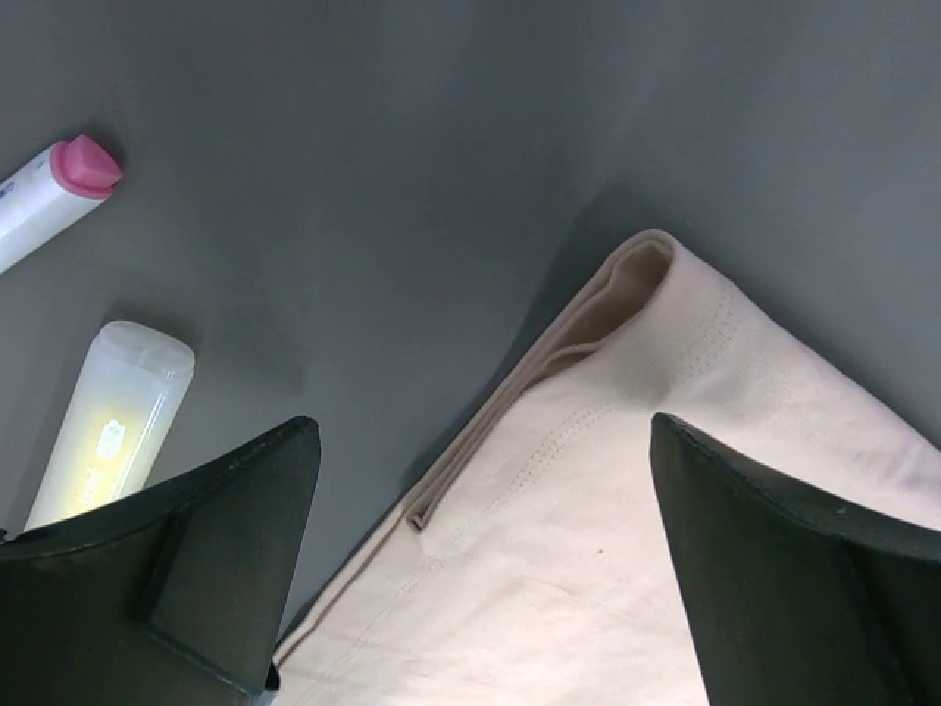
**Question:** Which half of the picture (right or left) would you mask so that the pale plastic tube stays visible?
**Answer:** right

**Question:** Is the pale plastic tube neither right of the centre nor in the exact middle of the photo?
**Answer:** yes

